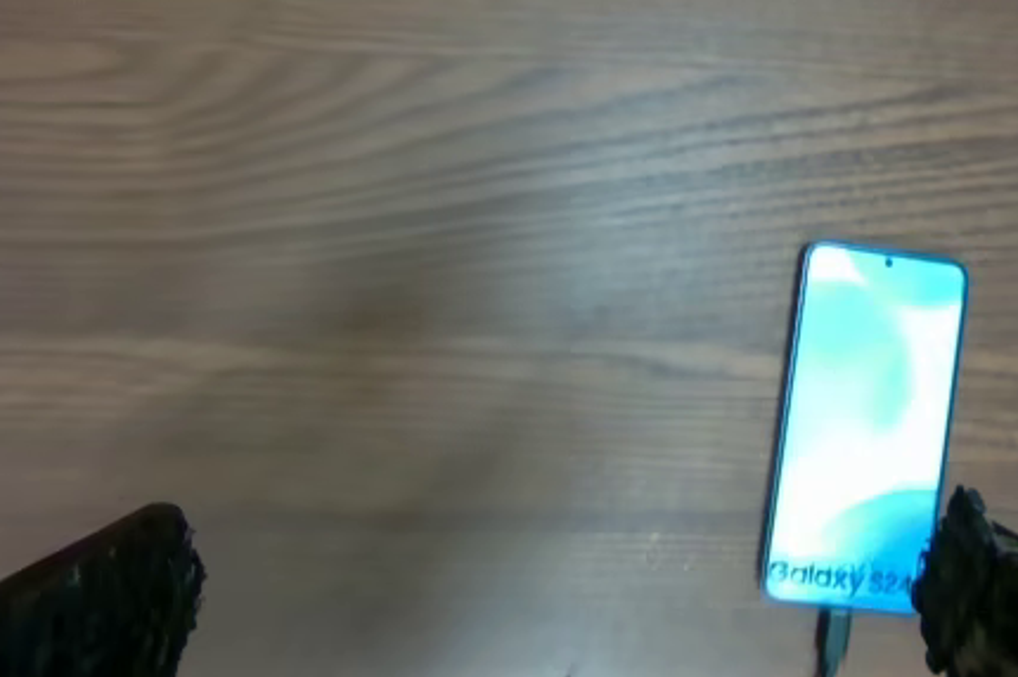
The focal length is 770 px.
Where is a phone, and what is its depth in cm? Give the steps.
Position in the image: (879, 323)
Edge pixels: (838, 608), (888, 251)
Span in pixels = √((888 - 838)² + (608 - 251)²) = 360 px
True span ≈ 15.7 cm
Distance = focal length × true span / span in pixels = 770 × 15.7 / 360 = 33.6 cm
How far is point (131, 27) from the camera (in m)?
0.32
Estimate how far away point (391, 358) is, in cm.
32.8
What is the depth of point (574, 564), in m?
0.33
